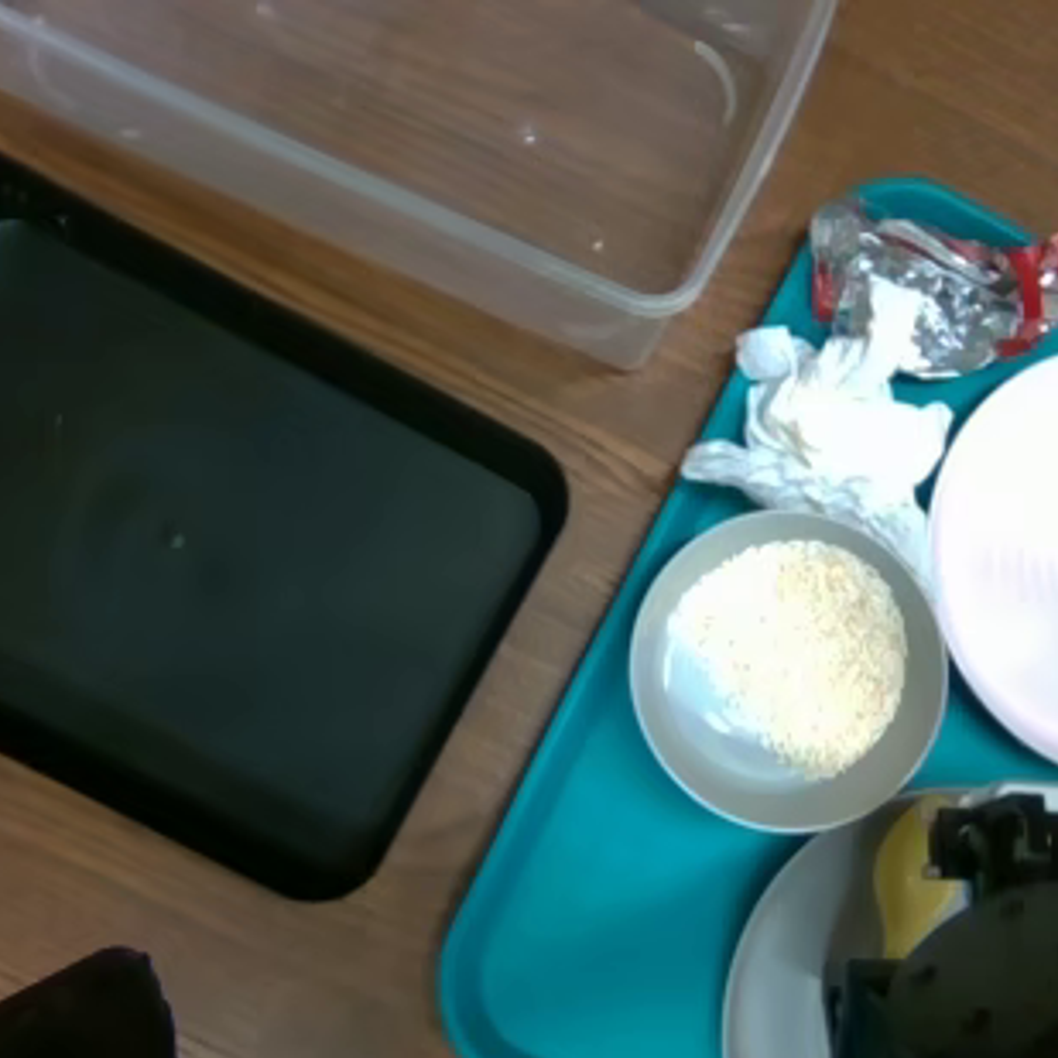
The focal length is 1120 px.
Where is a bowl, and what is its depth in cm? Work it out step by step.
Pixel: (731, 772)
Endpoints: (631, 671), (946, 671)
Size in the image = 946 − 631 = 315 px
Actual size ≈ 12.2 cm
Distance = focal length × actual size / size in the image = 1120 × 12.2 / 315 = 43.4 cm
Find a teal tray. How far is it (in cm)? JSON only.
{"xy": [621, 878], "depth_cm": 44.1}
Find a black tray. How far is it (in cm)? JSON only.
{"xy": [66, 494], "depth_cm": 42.7}
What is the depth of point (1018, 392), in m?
0.467
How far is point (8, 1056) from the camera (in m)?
0.074
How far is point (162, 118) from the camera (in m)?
0.380
